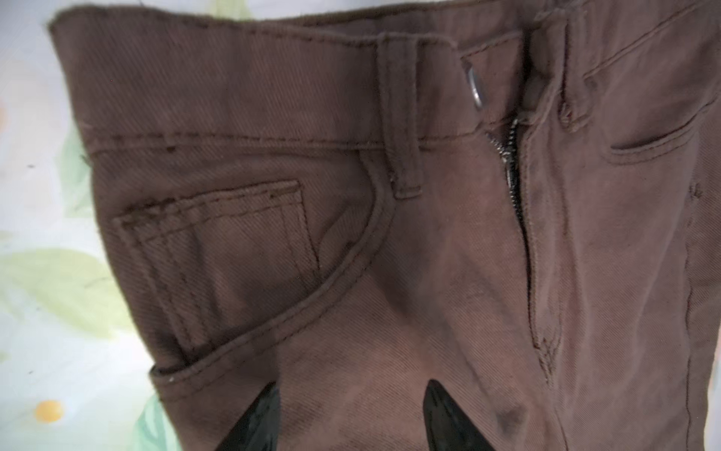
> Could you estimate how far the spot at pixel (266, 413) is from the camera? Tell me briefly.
Relative to the camera, the spot at pixel (266, 413) sits at a depth of 3.1 in.
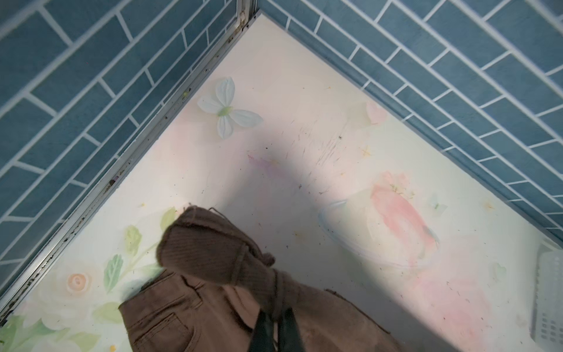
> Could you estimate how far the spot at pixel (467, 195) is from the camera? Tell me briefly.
Relative to the camera, the spot at pixel (467, 195) sits at a depth of 18.1 in.
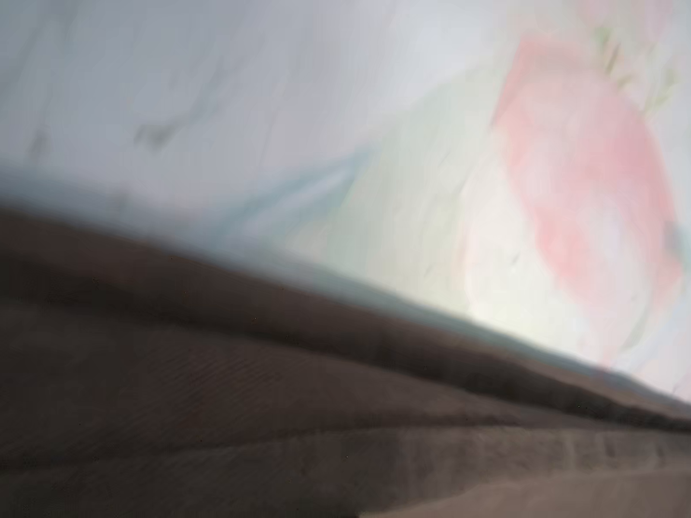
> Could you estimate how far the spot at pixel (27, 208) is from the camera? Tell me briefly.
Relative to the camera, the spot at pixel (27, 208) sits at a depth of 2.3 in.
